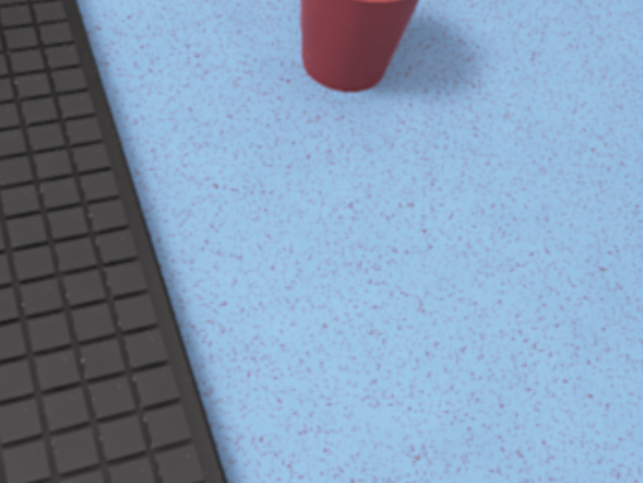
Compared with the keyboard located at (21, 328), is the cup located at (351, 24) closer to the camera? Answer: No
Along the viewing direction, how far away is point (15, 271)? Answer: I'd estimate 43.9 cm.
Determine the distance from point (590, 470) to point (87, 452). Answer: About 22.0 cm.
